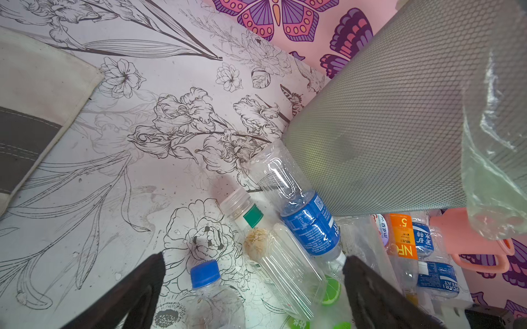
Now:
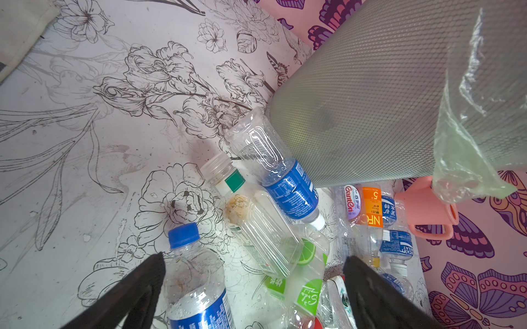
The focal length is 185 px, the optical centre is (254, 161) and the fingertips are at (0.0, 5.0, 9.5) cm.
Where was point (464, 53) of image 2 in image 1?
[480, 91]
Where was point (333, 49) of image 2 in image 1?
[344, 83]
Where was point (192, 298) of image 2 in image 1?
out of view
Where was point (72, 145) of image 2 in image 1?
[109, 190]
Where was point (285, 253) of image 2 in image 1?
[308, 292]
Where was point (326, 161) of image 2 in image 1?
[347, 191]
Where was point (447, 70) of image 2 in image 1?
[464, 106]
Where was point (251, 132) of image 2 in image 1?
[270, 164]
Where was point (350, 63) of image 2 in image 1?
[363, 96]
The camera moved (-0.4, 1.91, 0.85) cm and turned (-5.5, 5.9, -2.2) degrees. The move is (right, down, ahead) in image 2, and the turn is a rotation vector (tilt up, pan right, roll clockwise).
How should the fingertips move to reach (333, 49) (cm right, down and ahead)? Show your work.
Same point in image 1: (344, 83)
Lens distortion: small, but non-square pixels can throw off triangulation
Depth by eye ≈ 23.5 cm
Right of the camera ≈ 10.1 cm
Down from the camera ≈ -13.4 cm
From the fingertips = (right, down, depth) - fingertips = (10.1, -13.4, 23.5) - (0.0, 5.0, 9.5) = (10.1, -18.4, 14.0) cm
Between the fingers? no
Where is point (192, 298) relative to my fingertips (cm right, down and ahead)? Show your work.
Same point in image 1: out of view, so can't triangulate
Depth by eye ≈ 16.3 cm
Right of the camera ≈ -5.4 cm
Down from the camera ≈ 11.3 cm
From the fingertips = (right, down, depth) - fingertips = (-5.4, 11.3, 16.3) - (0.0, 5.0, 9.5) = (-5.4, 6.3, 6.8) cm
Between the fingers? no
